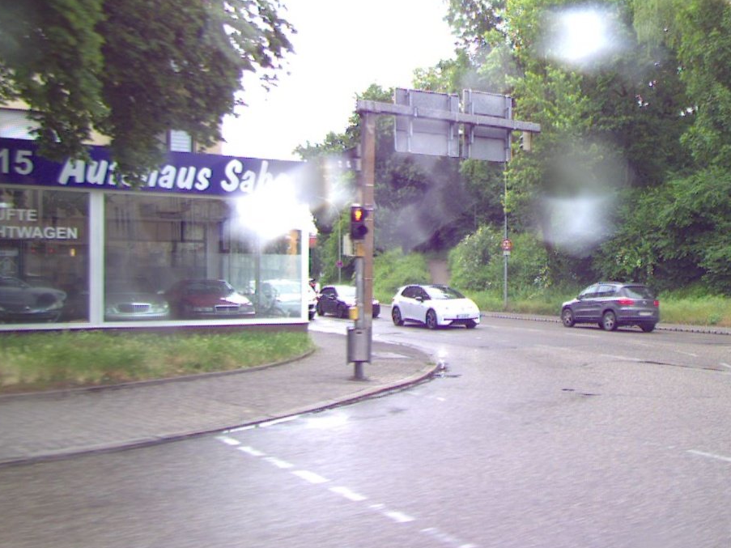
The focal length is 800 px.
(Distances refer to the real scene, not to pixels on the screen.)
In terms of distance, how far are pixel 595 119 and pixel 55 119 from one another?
108ft

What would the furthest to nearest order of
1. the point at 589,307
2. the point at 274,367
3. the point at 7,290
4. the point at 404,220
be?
the point at 404,220 → the point at 589,307 → the point at 7,290 → the point at 274,367

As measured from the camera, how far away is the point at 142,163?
49.2 feet

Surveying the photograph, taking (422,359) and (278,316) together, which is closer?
(422,359)

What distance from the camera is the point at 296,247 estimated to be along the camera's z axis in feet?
66.6

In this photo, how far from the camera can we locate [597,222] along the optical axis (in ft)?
136

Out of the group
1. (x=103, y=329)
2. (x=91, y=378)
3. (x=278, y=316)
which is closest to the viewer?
(x=91, y=378)

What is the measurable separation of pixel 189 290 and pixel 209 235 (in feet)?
24.1

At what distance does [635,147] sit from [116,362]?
35879mm

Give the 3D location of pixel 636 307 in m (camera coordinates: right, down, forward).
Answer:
(9.04, 1.05, 25.83)

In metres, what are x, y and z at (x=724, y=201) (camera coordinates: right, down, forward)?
(16.35, -3.14, 34.91)

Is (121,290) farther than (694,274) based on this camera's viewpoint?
No

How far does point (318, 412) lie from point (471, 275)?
134 feet

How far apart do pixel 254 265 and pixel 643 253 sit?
68.5ft

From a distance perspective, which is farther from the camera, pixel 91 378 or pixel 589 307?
pixel 589 307

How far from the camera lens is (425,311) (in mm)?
28137

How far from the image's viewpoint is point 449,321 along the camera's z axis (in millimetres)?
27267

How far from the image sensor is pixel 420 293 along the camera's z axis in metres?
28.7

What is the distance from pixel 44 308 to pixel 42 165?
296 centimetres

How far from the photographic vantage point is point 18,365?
11.2 m

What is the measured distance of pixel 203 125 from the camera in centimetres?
1291

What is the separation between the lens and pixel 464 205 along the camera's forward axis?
69.6m

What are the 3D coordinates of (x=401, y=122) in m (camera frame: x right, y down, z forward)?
(1.09, -4.26, 23.36)
